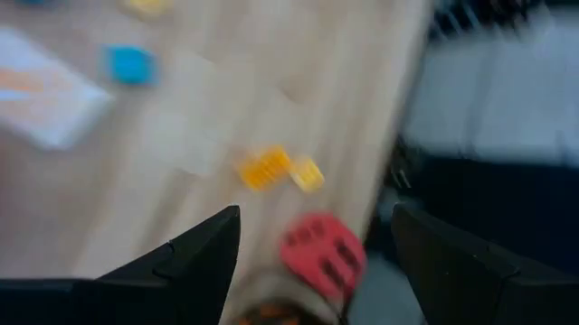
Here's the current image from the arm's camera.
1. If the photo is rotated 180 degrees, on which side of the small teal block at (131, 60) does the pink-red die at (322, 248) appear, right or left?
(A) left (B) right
A
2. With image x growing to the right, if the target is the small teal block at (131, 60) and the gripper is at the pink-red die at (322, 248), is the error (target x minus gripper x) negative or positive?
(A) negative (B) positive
A
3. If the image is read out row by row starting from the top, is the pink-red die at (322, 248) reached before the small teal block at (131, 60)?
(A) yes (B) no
B
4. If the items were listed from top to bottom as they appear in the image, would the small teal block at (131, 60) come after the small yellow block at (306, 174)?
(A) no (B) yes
A
